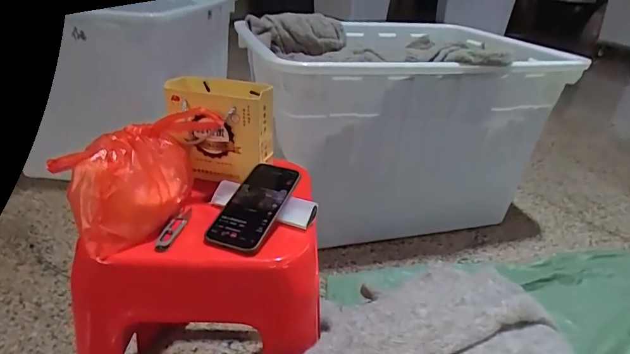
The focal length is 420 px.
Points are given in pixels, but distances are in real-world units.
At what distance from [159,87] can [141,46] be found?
0.133m

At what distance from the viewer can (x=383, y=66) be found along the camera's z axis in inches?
36.95

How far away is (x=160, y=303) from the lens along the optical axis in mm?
510

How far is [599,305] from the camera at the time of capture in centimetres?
111.1

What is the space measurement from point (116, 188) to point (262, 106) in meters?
0.228

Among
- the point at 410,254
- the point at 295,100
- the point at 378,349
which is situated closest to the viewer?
the point at 378,349

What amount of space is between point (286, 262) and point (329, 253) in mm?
754

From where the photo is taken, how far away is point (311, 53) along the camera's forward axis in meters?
1.379

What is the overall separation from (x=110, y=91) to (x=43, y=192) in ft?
1.332

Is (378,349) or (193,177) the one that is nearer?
(378,349)

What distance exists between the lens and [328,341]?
0.549 meters

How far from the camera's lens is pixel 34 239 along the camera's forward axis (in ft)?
3.935

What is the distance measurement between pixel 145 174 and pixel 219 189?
12.2 centimetres

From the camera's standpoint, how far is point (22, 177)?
1415mm

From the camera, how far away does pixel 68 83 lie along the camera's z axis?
4.640 feet

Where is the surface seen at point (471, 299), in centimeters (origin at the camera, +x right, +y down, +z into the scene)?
(23.3, 18.3, 61.9)

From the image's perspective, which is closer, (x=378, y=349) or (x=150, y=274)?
(x=150, y=274)

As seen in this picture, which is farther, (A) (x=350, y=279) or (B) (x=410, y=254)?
(B) (x=410, y=254)

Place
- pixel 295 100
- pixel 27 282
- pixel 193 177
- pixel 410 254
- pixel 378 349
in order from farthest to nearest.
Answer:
pixel 410 254
pixel 27 282
pixel 295 100
pixel 193 177
pixel 378 349

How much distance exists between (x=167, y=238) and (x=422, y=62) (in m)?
0.739

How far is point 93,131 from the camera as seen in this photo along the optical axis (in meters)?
1.432

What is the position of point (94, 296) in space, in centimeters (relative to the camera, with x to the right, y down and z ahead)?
(-27.8, 15.1, 52.5)

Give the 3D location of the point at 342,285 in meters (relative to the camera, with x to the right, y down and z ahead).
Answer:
(0.075, 0.297, 1.139)
